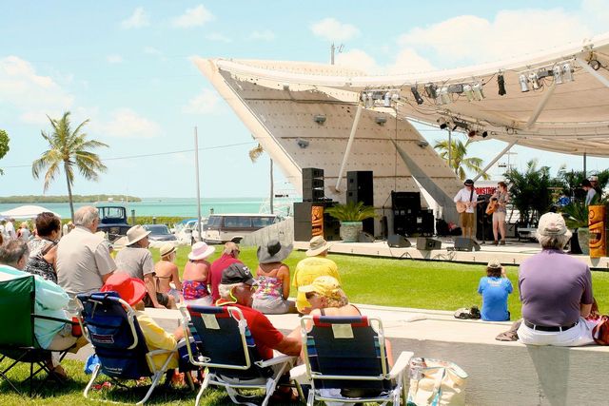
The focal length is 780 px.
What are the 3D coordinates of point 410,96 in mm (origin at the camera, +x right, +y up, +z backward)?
(2837, 2850, -20969)

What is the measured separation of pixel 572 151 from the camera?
3072 centimetres

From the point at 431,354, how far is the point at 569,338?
0.94m

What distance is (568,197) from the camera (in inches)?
832

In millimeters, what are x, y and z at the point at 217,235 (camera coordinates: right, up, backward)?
(-3367, -1251, -30328)

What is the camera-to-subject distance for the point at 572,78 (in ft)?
47.7

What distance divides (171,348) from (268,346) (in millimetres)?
869

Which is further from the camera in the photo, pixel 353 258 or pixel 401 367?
pixel 353 258

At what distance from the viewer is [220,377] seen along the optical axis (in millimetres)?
5391

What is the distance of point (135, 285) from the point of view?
6.14 meters

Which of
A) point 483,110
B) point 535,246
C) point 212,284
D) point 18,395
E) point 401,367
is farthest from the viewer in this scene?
point 483,110

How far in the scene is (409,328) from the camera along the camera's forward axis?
5.95 meters

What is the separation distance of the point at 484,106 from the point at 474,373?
1690cm

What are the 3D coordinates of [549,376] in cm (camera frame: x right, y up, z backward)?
(158, -111, -504)

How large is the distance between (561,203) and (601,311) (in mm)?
10349

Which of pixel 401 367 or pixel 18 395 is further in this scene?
pixel 18 395

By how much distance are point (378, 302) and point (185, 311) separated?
7426 mm

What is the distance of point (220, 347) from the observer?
17.2ft

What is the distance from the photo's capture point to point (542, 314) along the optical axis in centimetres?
497

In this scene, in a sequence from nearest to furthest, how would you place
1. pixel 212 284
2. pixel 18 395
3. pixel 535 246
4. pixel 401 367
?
pixel 401 367 < pixel 18 395 < pixel 212 284 < pixel 535 246

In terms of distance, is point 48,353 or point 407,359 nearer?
point 407,359

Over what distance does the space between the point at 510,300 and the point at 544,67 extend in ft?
17.6

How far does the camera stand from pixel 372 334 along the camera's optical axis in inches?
183
